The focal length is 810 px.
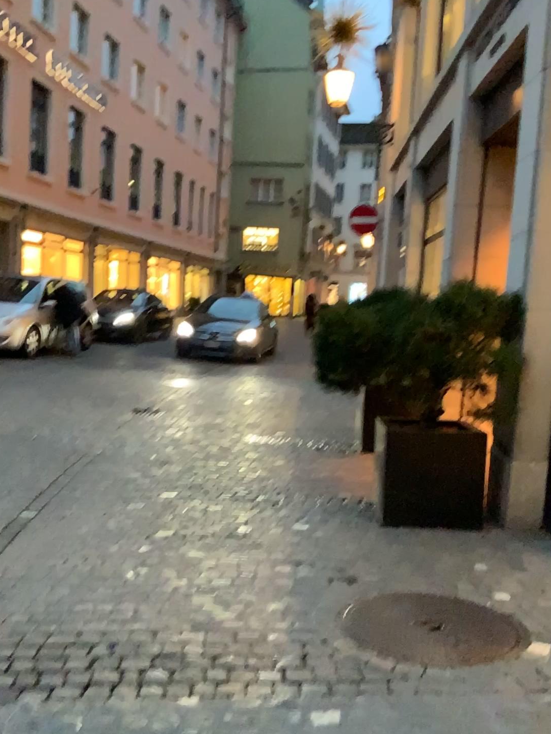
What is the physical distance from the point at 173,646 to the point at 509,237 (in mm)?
3075

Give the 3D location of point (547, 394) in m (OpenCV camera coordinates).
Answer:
(1.58, 0.16, 4.71)

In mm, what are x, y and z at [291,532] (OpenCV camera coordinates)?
(94, 968, 4720)

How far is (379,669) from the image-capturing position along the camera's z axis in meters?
2.92

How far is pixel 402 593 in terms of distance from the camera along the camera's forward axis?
12.2ft

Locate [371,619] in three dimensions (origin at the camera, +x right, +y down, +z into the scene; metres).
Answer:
(0.41, 1.06, 3.37)

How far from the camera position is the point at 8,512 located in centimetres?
482

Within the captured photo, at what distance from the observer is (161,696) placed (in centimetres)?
265

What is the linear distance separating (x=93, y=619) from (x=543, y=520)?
9.13 ft

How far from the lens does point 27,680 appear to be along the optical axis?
273 centimetres

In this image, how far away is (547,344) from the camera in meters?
4.69

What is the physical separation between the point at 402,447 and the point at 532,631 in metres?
1.61

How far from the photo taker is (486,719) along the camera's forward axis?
8.47ft

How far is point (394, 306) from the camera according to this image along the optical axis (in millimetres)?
4811

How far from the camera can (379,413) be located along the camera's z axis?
4.82m
